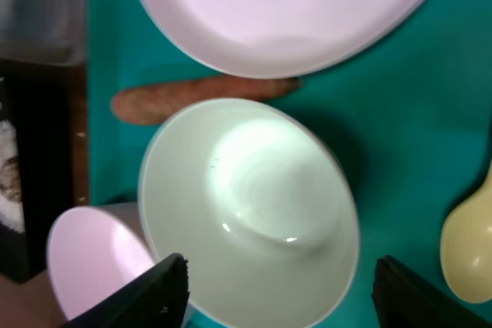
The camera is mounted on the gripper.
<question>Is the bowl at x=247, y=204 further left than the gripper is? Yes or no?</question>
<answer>Yes.</answer>
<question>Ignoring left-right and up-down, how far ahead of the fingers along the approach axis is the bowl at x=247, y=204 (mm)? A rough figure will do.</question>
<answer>Approx. 85 millimetres.</answer>
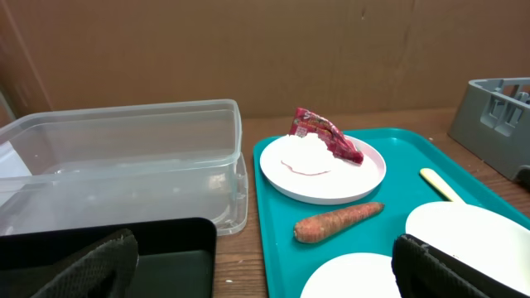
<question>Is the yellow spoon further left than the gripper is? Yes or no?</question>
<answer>No.</answer>
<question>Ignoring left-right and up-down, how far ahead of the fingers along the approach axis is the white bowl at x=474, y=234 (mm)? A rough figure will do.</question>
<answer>Approx. 134 millimetres.</answer>
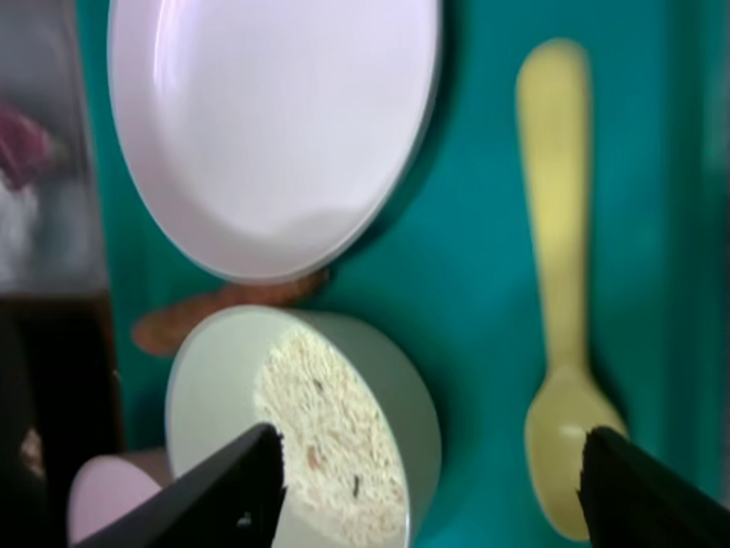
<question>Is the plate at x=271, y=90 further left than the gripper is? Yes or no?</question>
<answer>Yes.</answer>
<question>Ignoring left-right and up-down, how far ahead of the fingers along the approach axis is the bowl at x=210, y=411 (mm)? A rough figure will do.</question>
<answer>Approx. 100 millimetres.</answer>
